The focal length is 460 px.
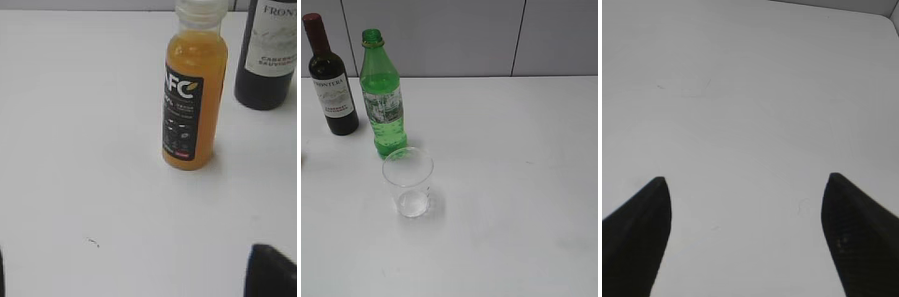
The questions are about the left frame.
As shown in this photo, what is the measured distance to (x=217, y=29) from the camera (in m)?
0.377

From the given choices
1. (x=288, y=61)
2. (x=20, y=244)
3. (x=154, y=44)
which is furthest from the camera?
(x=154, y=44)

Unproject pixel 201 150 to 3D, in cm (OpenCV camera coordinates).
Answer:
(5.2, 0.1, 45.5)

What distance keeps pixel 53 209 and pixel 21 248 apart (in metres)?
0.050

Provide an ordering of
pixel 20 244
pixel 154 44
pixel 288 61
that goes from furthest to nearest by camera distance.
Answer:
pixel 154 44 > pixel 288 61 > pixel 20 244

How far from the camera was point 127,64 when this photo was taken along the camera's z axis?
1.982 feet

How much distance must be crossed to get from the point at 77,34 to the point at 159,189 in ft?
1.011

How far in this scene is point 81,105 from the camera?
1.779 ft

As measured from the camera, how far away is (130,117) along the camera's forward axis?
20.88 inches

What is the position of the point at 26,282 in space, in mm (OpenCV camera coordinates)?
(-102, 112, 377)

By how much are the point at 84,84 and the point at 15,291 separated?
0.283m

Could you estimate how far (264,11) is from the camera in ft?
1.511

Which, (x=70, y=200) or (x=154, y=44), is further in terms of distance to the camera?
(x=154, y=44)

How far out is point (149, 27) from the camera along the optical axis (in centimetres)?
67.2

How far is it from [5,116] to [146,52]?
0.214 metres

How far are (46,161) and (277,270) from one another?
0.396 meters

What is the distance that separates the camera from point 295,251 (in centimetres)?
41.0

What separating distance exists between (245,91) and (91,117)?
18.0cm

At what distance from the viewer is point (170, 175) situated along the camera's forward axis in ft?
1.533

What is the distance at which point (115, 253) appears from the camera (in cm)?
40.1

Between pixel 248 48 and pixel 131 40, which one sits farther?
pixel 131 40

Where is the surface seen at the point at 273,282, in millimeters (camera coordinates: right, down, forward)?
(27, 29, 101)

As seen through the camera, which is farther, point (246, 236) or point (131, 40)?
point (131, 40)
